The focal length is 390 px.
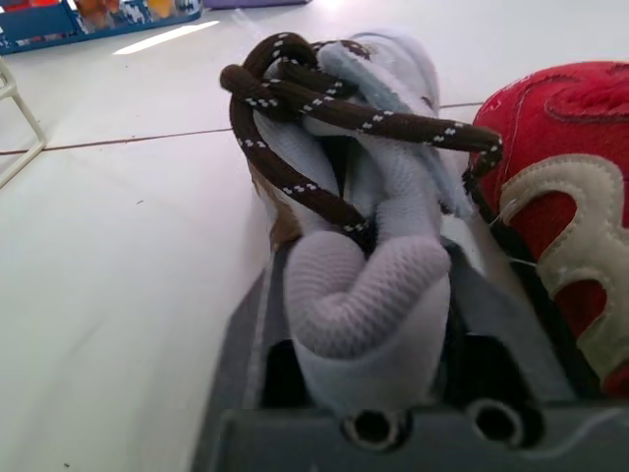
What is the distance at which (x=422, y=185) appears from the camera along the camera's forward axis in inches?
2.81

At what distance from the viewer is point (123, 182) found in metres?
0.177

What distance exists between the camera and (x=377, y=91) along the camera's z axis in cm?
7.5

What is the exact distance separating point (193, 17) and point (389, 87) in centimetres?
40.8

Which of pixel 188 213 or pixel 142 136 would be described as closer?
pixel 188 213

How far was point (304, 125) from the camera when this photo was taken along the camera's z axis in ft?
0.268

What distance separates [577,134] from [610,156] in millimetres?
12

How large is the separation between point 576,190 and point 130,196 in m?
0.164

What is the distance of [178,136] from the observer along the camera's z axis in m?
0.201

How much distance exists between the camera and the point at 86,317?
4.68 inches

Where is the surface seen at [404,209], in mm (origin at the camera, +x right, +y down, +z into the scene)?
(17, -5, 70)

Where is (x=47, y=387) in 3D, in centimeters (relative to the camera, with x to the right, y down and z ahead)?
(-7.2, 4.1, 10.3)

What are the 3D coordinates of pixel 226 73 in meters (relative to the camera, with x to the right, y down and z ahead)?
(-0.017, -0.034, 0.078)

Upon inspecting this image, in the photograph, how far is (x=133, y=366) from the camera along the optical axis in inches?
4.06

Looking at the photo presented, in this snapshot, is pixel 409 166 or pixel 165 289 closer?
pixel 409 166

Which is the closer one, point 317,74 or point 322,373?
point 322,373

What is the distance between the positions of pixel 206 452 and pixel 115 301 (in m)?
0.080

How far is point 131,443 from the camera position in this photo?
88 millimetres

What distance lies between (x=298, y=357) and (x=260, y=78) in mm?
58

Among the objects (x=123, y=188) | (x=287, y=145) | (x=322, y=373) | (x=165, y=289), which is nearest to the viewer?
(x=322, y=373)

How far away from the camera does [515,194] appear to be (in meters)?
0.106

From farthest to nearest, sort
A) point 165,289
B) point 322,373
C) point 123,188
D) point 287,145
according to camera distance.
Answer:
point 123,188 > point 165,289 > point 287,145 > point 322,373

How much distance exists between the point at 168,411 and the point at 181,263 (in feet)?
0.168
